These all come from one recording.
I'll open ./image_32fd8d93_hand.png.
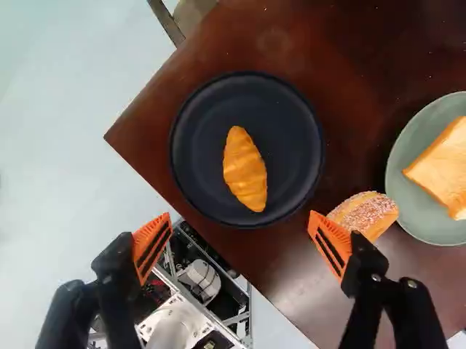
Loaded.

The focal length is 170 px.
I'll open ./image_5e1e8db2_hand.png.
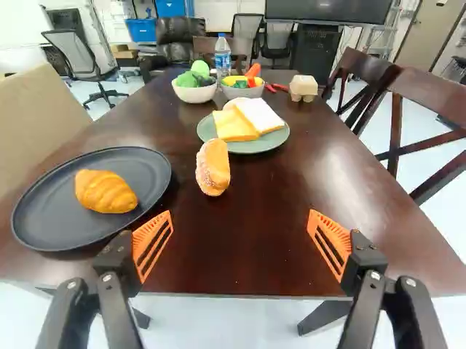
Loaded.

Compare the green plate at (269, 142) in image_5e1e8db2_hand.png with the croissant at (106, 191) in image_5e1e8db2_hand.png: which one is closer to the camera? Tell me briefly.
The croissant is nearer the lens.

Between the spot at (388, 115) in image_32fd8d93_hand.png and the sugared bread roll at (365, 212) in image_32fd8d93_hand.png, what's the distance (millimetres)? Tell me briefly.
My estimate is 166 millimetres.

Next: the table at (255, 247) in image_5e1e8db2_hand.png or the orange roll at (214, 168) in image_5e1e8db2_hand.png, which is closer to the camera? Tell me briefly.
Closer: the table

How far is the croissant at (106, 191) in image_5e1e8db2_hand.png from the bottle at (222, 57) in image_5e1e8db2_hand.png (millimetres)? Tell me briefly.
600 millimetres

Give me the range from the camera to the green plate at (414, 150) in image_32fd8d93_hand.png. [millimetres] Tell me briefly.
Maybe 280 millimetres.

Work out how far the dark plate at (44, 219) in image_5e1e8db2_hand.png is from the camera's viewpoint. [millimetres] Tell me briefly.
The camera is 274 millimetres from the dark plate at (44, 219) in image_5e1e8db2_hand.png.

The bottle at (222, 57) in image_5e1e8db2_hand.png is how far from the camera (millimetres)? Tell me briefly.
About 615 millimetres from the camera.

